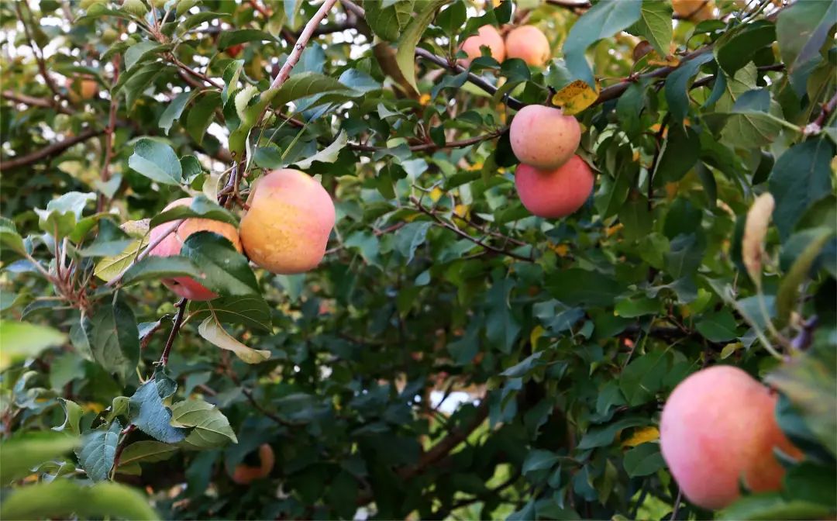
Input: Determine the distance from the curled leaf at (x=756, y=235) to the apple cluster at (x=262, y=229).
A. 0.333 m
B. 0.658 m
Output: A
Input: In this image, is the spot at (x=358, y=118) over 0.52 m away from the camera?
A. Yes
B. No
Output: A
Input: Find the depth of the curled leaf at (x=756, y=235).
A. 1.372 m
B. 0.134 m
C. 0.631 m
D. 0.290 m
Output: C
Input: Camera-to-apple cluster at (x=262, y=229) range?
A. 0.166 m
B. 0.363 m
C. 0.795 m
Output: C
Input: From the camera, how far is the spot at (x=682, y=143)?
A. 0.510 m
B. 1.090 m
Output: B
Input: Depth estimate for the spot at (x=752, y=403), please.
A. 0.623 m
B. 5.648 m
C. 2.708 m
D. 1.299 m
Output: A
